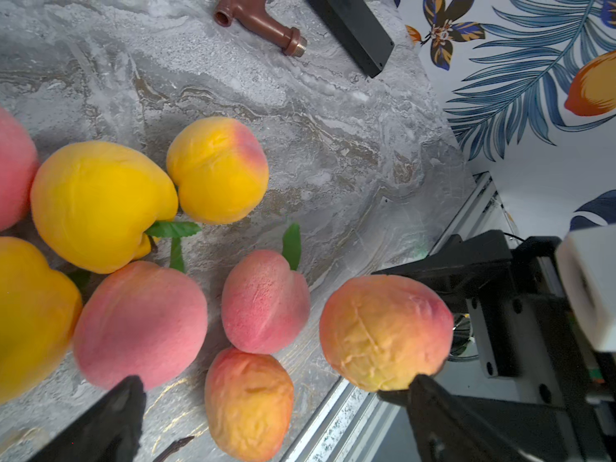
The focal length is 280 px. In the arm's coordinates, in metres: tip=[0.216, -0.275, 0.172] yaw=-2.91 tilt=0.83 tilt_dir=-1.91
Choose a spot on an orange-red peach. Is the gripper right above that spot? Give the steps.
Orange-red peach: pixel (248, 383)
Going straight down, the gripper lands at: (204, 349)
Gap right in the picture: about 0.037 m
Gap up in the picture: about -0.027 m
Picture right, in the arm's axes = (cos(yaw), sin(yaw)) = (cos(-2.91), sin(-2.91)) = (-0.973, -0.230)
Picture up, in the arm's axes = (-sin(yaw), cos(yaw)) = (0.230, -0.973)
Move = gap right * picture right + gap up * picture up = 0.037 * (-0.973, -0.230) + (-0.027) * (0.230, -0.973) = (-0.042, 0.018) m
New position = tip + move = (0.216, -0.275) + (-0.042, 0.018) = (0.174, -0.257) m
Length of the move = sqrt((-0.042)^2 + 0.018^2) = 0.046 m
Lined up (within 0.02 m)? 0.046 >= 0.02, so no
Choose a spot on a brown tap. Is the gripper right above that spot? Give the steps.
Brown tap: pixel (272, 33)
Going straight down, the gripper lands at: (204, 349)
Gap right in the picture: about 0.074 m
Gap up in the picture: about 0.296 m
Picture right, in the arm's axes = (cos(yaw), sin(yaw)) = (cos(-2.91), sin(-2.91)) = (-0.973, -0.230)
Picture up, in the arm's axes = (-sin(yaw), cos(yaw)) = (0.230, -0.973)
Move = gap right * picture right + gap up * picture up = 0.074 * (-0.973, -0.230) + 0.296 * (0.230, -0.973) = (-0.004, -0.305) m
New position = tip + move = (0.216, -0.275) + (-0.004, -0.305) = (0.212, -0.580) m
Length of the move = sqrt((-0.004)^2 + (-0.305)^2) = 0.305 m
Lined up (within 0.02 m)? 0.305 >= 0.02, so no
